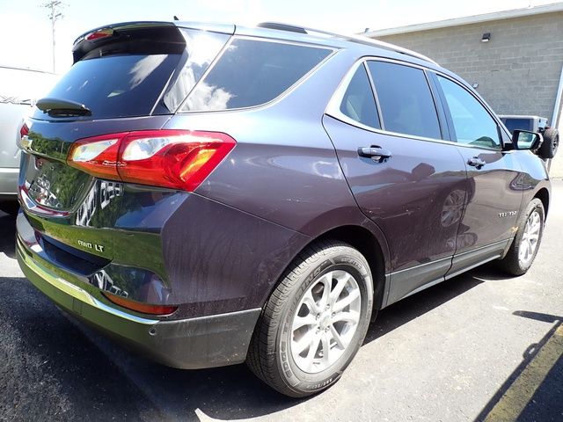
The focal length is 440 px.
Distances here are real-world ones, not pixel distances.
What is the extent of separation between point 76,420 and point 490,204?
10.2ft

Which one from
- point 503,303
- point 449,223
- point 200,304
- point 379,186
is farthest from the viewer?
point 503,303

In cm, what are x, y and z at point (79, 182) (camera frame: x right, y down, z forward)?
(-86, -12, 188)

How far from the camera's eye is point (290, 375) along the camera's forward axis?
7.01 feet

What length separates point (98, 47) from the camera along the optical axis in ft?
7.85

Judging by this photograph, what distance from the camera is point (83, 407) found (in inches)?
83.6

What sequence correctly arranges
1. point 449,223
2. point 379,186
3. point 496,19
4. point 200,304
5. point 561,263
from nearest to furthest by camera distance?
point 200,304, point 379,186, point 449,223, point 561,263, point 496,19

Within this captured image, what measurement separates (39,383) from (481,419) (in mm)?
2249

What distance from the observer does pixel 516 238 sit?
161 inches

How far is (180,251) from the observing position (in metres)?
1.68

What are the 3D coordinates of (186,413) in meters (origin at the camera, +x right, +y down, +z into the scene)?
(-0.46, 0.98, 2.14)

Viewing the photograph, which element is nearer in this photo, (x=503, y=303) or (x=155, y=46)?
(x=155, y=46)

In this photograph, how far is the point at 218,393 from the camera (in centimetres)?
231

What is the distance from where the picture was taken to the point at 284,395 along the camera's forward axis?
7.55 ft

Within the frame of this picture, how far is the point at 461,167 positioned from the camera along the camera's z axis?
3010mm

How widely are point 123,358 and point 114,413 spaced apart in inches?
20.0

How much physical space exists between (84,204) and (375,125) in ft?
5.10

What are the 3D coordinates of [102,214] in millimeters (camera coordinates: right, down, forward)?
(-715, 16, 1765)

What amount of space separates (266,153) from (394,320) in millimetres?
1966

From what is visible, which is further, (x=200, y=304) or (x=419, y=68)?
(x=419, y=68)

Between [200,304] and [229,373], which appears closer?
[200,304]

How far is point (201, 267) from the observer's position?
1738 millimetres

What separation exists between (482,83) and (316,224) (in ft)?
50.0
